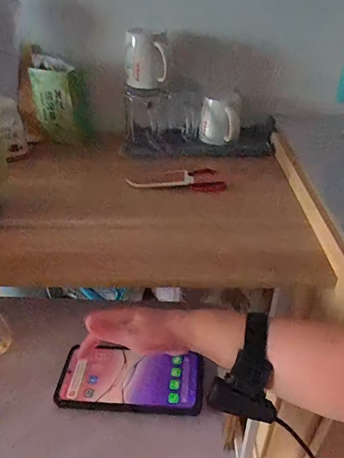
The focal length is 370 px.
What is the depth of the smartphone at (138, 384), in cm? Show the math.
Edge pixels: (59, 376), (203, 385)
True span across the view: about 16.4 cm
Span in pixels = sqrt((203 - 59)^2 + (385 - 376)^2) = 144 px
Depth = focal length * true span / span in pixels = 370 * 16.4 / 144 = 42.1 cm
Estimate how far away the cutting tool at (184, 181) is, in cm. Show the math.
Edge pixels: (125, 181), (225, 181)
True span across the view: about 17.5 cm
Span in pixels = 225 - 125 = 100 px
Depth = focal length * true span / span in pixels = 370 * 17.5 / 100 = 64.8 cm
